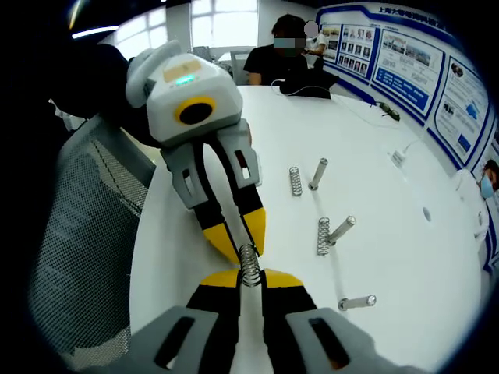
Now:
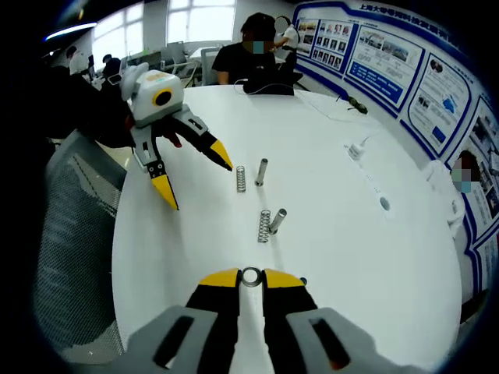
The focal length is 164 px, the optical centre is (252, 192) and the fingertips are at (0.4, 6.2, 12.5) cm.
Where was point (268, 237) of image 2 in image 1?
[328, 249]
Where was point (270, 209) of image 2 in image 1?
[328, 217]
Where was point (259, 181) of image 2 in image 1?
[313, 185]
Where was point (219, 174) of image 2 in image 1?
[271, 175]
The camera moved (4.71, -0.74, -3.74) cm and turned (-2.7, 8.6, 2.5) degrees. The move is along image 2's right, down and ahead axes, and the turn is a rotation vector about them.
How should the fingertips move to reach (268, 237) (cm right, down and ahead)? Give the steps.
Match in image 1: (328, 249)
Lens distortion: too large to triangulate
Depth ≈ 24.4 cm
Right of the camera ≈ 2.5 cm
Down from the camera ≈ 6.9 cm
From the fingertips = (right, down, depth) − fingertips = (2.5, 6.9, 24.4) − (0.4, 6.2, 12.5) = (2.1, 0.7, 11.9) cm
Would closing now pinch that exact spot? no
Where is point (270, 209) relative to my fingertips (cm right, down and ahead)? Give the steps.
Match in image 1: (328, 217)
Lens distortion: too large to triangulate
Depth ≈ 27.3 cm
Right of the camera ≈ 3.0 cm
Down from the camera ≈ 3.0 cm
From the fingertips = (right, down, depth) − fingertips = (3.0, 3.0, 27.3) − (0.4, 6.2, 12.5) = (2.6, -3.2, 14.8) cm
Would closing now pinch that exact spot? no
